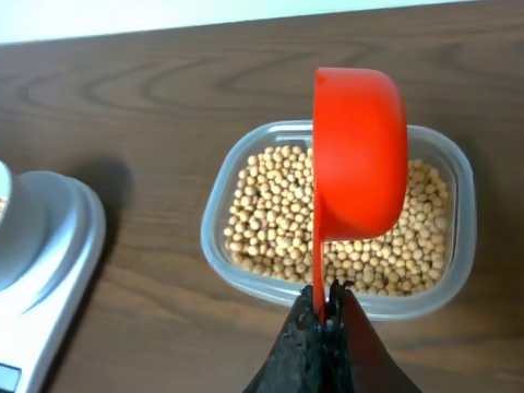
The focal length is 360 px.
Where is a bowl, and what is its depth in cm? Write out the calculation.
Location: (4, 255)
Opposite edges: (7, 166), (7, 286)
Apparent size = 286 - 166 = 120 px
Actual size ≈ 9.3 cm
Depth = focal length · actual size / apparent size = 360 · 9.3 / 120 = 27.9 cm
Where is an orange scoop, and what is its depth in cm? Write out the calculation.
Location: (360, 141)
Opposite edges: (314, 194), (404, 194)
Apparent size = 404 - 314 = 90 px
Actual size ≈ 2.7 cm
Depth = focal length · actual size / apparent size = 360 · 2.7 / 90 = 10.8 cm
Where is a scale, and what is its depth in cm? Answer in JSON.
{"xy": [21, 317], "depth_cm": 28.2}
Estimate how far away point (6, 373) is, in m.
0.263
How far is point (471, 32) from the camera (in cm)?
35.4
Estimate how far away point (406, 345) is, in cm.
23.4
